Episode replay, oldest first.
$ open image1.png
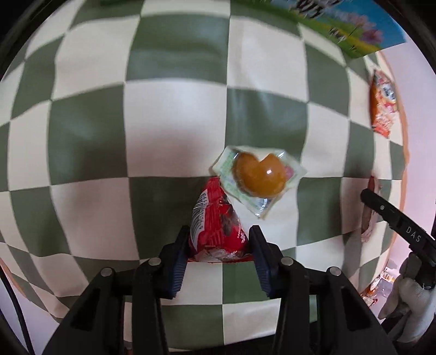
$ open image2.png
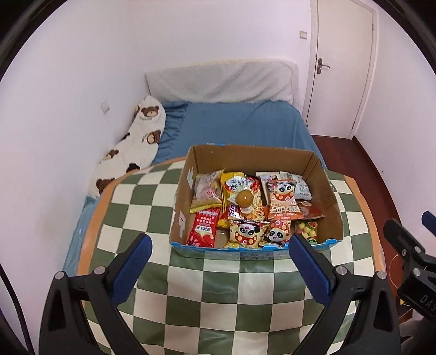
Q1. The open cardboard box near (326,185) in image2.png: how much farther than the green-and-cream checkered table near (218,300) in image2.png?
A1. 0.046m behind.

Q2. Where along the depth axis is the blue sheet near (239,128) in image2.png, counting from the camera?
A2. Depth: 1.201m.

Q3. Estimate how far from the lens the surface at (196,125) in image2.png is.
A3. I'd estimate 1.271m.

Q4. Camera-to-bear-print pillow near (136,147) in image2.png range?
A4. Roughly 1.064m.

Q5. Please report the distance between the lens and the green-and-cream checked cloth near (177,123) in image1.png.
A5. About 0.105m from the camera.

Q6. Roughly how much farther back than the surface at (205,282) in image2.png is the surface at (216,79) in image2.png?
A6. That's about 1.041m.

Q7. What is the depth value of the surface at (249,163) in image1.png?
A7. It's roughly 0.115m from the lens.

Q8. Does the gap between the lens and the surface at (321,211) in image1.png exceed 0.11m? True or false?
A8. true

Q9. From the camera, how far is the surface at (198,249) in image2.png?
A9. Around 0.263m.

